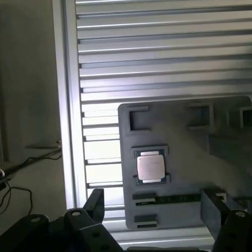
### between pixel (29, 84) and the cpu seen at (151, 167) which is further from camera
pixel (29, 84)

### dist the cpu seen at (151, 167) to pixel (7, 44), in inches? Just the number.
48.4

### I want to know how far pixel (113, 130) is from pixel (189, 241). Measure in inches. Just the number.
8.9

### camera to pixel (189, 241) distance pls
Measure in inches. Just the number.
13.3

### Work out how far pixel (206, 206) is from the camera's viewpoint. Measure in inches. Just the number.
4.9

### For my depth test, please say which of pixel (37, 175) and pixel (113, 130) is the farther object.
pixel (37, 175)

